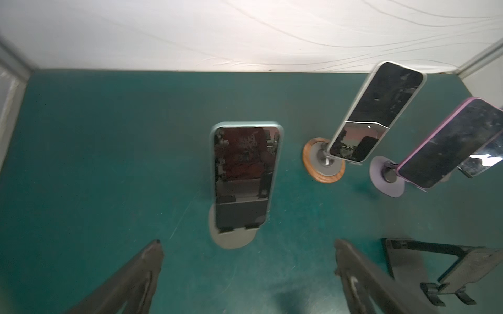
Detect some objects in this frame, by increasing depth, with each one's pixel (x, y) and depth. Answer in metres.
smartphone: [245, 158], 0.183 m
smartphone: [387, 91], 0.243 m
round wooden phone stand: [324, 169], 0.356 m
purple phone stand: [383, 175], 0.380 m

